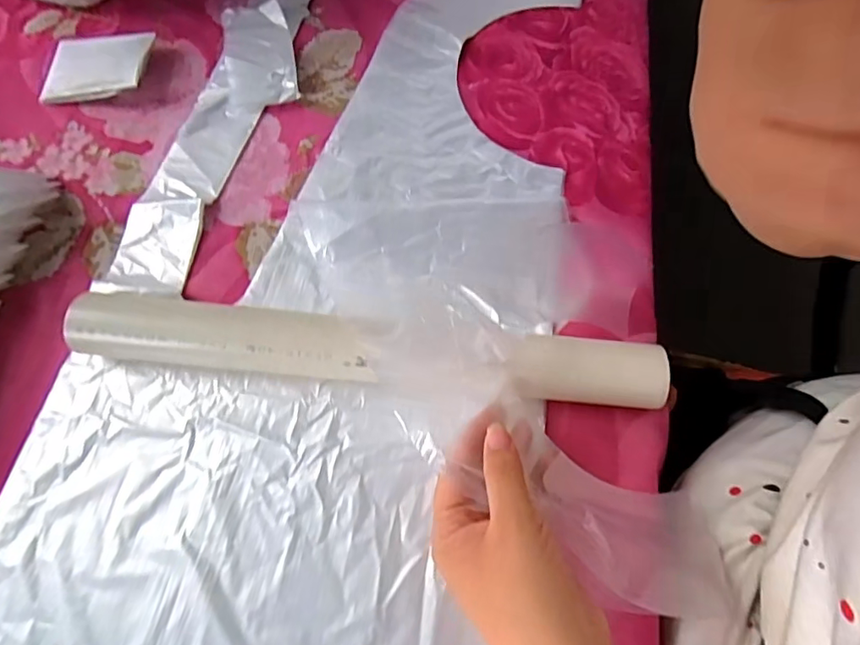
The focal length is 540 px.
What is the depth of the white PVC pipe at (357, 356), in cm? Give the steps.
Edges: (63, 319), (670, 382)
Real span ≈ 37.8 cm
Span in the image = √((670 − 63)² + (382 − 319)²) = 610 px
Distance = focal length × real span ÷ span in the image = 540 × 37.8 ÷ 610 = 33.5 cm
